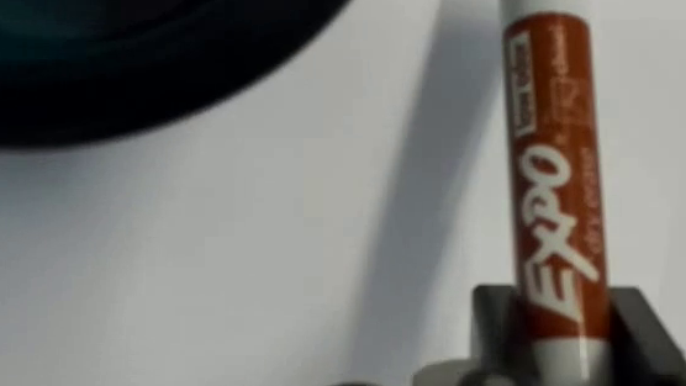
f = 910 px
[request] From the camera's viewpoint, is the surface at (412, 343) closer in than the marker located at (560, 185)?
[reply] no
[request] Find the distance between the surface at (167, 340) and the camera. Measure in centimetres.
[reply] About 20.3 cm from the camera.
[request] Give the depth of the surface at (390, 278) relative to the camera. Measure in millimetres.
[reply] Close to 210 mm.
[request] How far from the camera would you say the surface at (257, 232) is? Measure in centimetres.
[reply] Roughly 20.3 cm.
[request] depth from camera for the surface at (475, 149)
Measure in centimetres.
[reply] Around 20.9 cm.
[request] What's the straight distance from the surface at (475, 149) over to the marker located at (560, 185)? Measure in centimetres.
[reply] Just about 5.3 cm.
